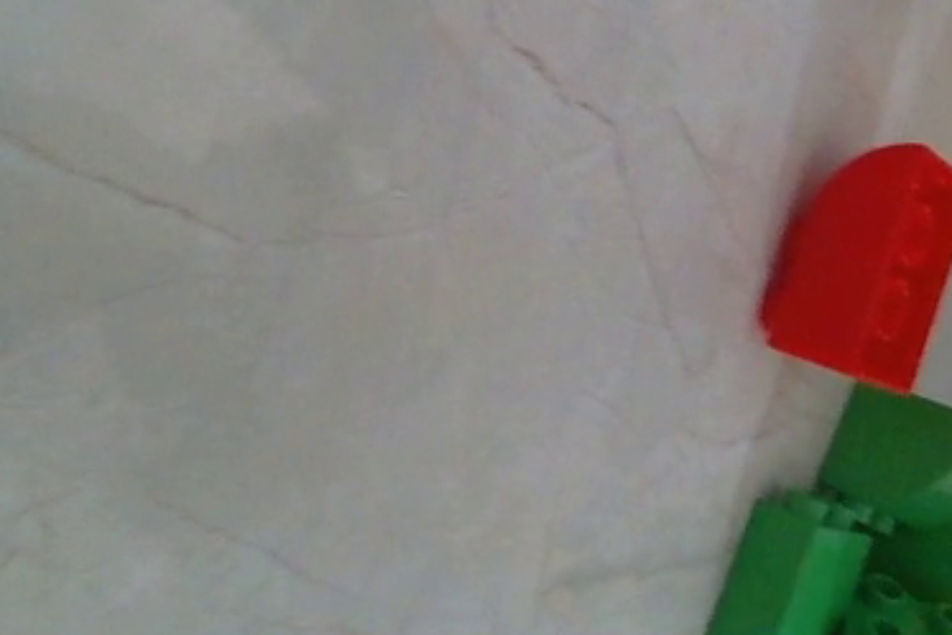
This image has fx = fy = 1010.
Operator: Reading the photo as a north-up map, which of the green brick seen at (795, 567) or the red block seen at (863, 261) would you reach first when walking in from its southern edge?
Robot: The green brick
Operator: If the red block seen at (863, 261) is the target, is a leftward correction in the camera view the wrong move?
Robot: Yes
